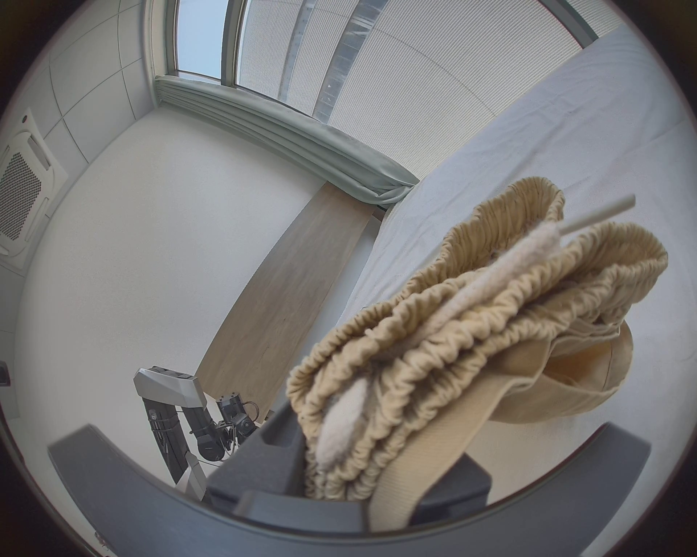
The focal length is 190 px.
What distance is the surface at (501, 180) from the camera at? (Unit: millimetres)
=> It's roughly 357 millimetres from the lens.
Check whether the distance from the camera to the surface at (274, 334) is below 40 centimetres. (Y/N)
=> N
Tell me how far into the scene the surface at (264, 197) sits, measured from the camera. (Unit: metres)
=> Depth: 1.068 metres.
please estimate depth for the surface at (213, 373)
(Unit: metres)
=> That's 0.708 metres.
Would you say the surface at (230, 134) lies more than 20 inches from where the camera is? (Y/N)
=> Y
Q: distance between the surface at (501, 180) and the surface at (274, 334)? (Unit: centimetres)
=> Around 103.2 centimetres, point to point.
